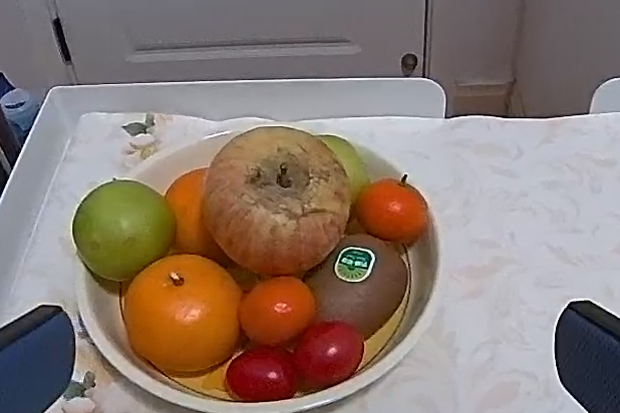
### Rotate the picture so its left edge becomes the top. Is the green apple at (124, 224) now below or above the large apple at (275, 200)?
Above.

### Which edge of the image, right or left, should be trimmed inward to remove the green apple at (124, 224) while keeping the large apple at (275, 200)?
Left.

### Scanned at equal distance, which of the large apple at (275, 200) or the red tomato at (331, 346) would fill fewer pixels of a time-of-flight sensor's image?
The red tomato.

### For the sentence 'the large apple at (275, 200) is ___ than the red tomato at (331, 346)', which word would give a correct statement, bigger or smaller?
Bigger.

